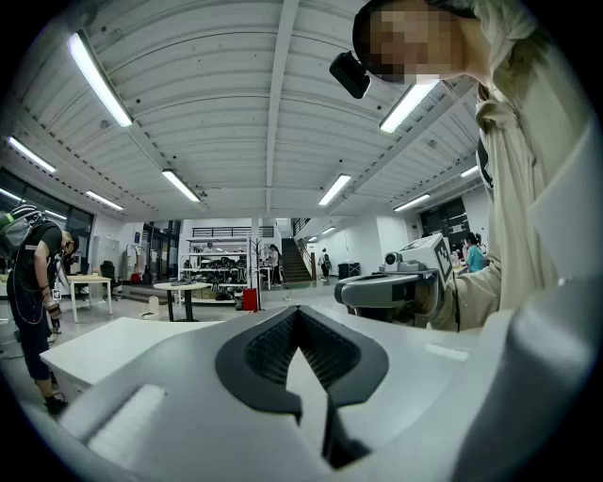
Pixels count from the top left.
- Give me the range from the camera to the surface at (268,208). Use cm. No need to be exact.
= 405
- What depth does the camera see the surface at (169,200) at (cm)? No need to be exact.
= 310
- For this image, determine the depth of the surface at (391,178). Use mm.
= 3000
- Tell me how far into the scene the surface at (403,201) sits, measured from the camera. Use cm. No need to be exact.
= 399
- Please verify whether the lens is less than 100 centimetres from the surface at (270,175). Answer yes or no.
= no
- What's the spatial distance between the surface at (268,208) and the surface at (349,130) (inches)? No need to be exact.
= 115
